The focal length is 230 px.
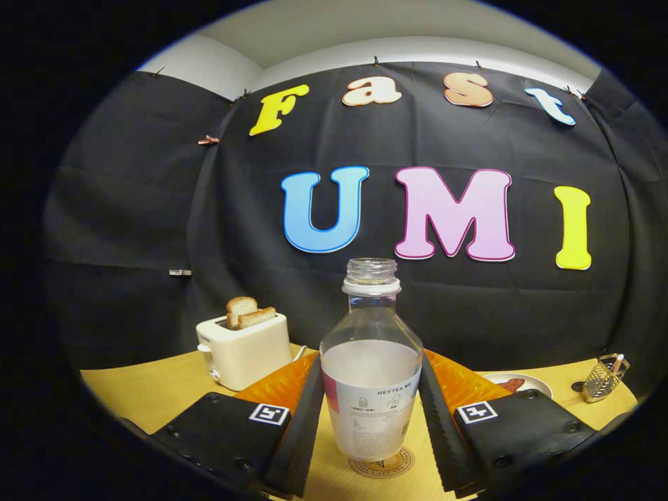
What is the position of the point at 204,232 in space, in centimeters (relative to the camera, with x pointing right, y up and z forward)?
(-63.3, 10.6, 97.3)

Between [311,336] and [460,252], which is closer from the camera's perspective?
[460,252]

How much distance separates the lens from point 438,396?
7.2 cm

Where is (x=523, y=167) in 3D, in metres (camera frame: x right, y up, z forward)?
(0.542, 0.300, 0.458)

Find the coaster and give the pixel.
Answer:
(383,465)

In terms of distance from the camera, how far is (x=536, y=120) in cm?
41.7

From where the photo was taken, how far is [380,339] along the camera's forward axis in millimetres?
101

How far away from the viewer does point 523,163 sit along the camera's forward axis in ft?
1.500

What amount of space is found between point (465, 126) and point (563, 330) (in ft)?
2.633

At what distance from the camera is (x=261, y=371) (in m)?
0.418

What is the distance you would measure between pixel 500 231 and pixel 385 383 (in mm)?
593

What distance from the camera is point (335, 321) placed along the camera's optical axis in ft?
2.215

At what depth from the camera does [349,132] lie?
704mm

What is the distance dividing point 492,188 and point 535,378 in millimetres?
583

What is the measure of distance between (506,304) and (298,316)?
64.5cm

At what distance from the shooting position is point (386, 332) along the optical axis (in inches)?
4.08

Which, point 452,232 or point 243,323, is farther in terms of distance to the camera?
point 452,232

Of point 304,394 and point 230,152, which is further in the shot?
point 230,152
